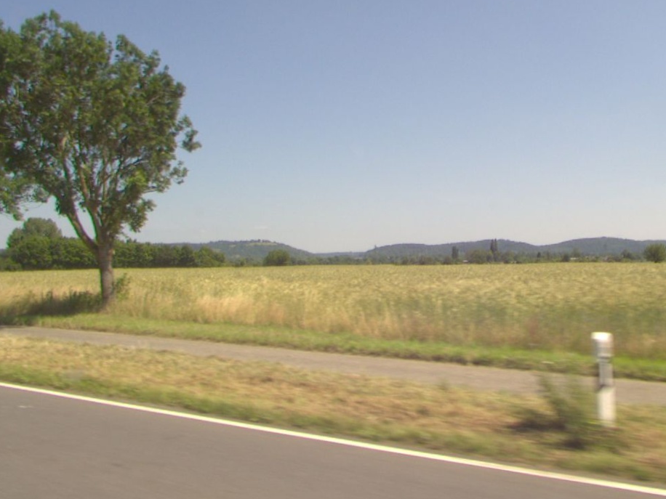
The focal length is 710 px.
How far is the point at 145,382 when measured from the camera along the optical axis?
989cm

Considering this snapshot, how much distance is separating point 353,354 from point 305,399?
641cm

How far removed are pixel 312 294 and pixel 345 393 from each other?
1183 cm

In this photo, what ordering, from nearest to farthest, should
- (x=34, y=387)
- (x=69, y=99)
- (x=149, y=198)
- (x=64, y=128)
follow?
(x=34, y=387) → (x=69, y=99) → (x=64, y=128) → (x=149, y=198)

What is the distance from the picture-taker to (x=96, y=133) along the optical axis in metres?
23.1

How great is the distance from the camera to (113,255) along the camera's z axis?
83.5 ft

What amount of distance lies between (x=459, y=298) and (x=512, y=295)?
1.42 metres

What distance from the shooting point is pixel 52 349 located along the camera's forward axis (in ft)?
48.2

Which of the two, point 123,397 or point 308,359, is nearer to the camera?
point 123,397

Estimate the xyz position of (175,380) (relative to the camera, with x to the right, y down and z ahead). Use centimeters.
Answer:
(-209, 172, 1004)

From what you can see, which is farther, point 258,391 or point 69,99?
point 69,99

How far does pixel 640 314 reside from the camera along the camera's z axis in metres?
13.2

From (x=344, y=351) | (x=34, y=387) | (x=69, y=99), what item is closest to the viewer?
(x=34, y=387)

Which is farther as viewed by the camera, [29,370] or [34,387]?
[29,370]

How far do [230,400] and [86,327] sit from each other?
15.1m

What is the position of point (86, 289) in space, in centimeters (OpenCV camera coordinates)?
(-1019, 166, 3176)

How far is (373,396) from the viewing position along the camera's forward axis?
8.92 metres

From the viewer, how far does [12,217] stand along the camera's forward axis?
3830 centimetres

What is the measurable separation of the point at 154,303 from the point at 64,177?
192 inches

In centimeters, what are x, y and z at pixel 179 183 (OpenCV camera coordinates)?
(-563, -237, 2800)

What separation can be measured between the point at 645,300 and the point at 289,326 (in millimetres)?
9577

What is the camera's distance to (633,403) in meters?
8.59

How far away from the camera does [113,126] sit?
23234mm
